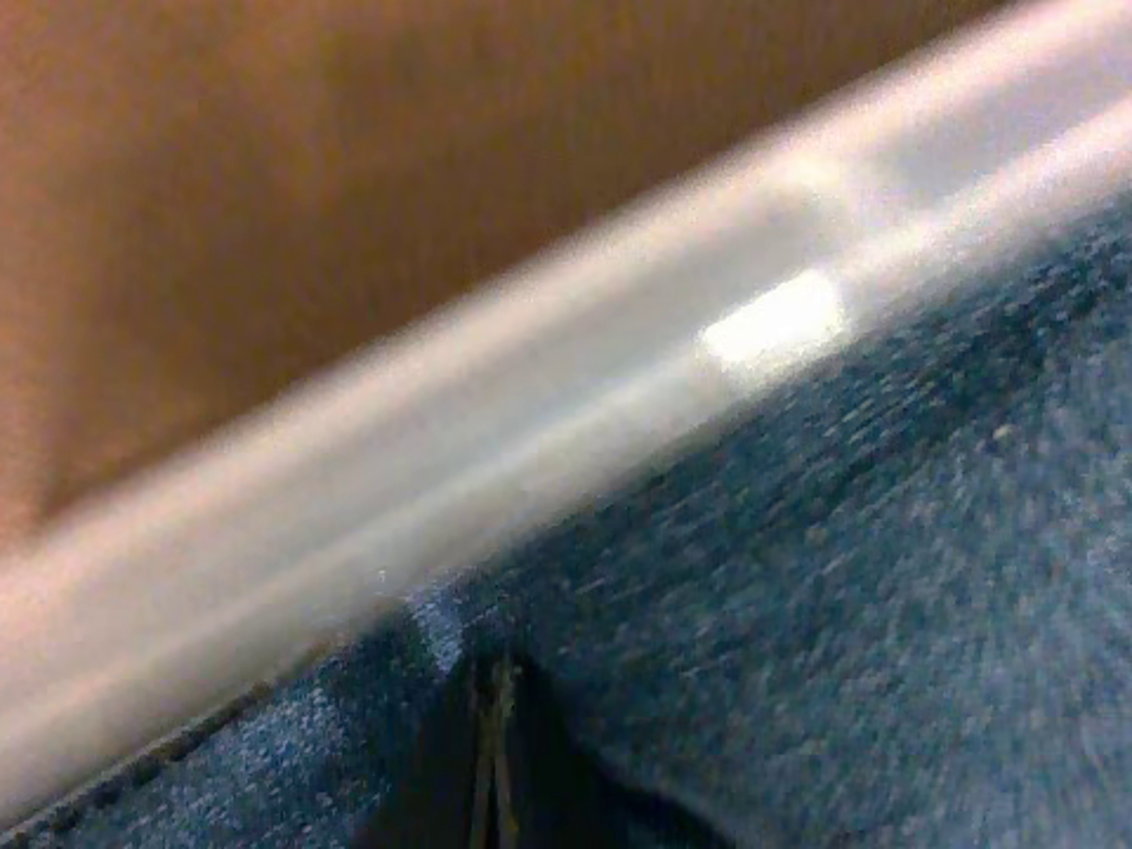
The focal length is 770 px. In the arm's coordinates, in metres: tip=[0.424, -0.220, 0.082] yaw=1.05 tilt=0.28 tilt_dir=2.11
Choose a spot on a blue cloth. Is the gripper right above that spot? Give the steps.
Blue cloth: pixel (885, 635)
Going straight down, the gripper lands at: (446, 492)
Error right in the image ≈ 0.103 m
Error up in the image ≈ -0.032 m
Image right, in the arm's axes = (cos(yaw), sin(yaw)) = (cos(1.05), sin(1.05)) = (0.498, 0.867)
Image up, in the arm's axes = (-sin(yaw), cos(yaw)) = (-0.867, 0.498)
Move = error right × image right + error up × image up = 0.103 × (0.498, 0.867) + (-0.032) × (-0.867, 0.498) = (0.079, 0.073) m
New position = tip + move = (0.424, -0.220) + (0.079, 0.073) = (0.503, -0.147) m
Distance to move = √(0.079² + 0.073²) = 0.108 m
Lined up (within 0.02 m)? 0.108 ≥ 0.02, so no
